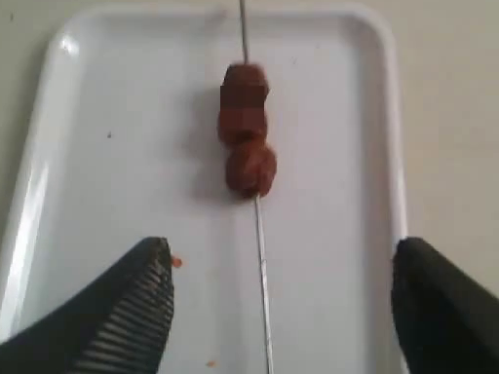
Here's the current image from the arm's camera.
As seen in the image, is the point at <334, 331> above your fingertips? No.
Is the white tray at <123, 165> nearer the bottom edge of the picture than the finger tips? No.
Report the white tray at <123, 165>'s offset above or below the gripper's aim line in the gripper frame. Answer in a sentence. The TCP, moving up or down in gripper coordinates to center on the white tray at <123, 165>, needs to go 0.027 m down.
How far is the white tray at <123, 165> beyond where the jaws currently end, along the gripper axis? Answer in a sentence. Along the tool axis, the white tray at <123, 165> sits beyond the tool tip by 0.131 m.
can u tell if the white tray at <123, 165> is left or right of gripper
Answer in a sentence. The white tray at <123, 165> is positioned to the gripper's left.
